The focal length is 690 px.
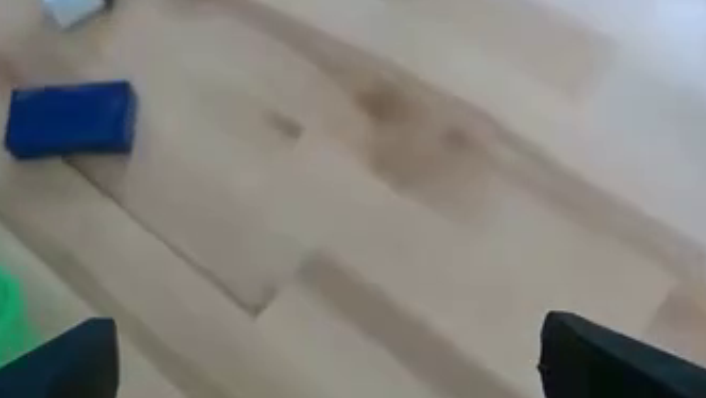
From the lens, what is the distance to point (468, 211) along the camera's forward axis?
321 mm

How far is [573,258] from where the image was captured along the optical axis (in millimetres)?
310

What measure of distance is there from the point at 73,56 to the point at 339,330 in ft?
0.688

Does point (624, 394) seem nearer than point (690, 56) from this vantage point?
Yes

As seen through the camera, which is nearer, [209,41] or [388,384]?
[388,384]

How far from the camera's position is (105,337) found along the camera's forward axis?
96mm

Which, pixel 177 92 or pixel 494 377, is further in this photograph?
pixel 177 92

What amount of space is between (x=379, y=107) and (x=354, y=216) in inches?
2.37

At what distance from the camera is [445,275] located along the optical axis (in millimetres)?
307

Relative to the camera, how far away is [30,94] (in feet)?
1.101

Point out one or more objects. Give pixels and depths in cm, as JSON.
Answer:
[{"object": "blue block", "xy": [73, 120], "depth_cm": 32.9}]

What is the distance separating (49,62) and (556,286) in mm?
280

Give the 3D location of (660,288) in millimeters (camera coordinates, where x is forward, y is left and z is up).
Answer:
(304, -128, -38)

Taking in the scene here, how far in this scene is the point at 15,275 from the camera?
31.0cm

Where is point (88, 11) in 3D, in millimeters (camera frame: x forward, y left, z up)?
(370, 144, 102)

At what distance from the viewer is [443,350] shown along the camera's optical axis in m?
0.292

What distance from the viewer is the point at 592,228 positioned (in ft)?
1.038

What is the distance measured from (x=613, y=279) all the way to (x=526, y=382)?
0.059 meters
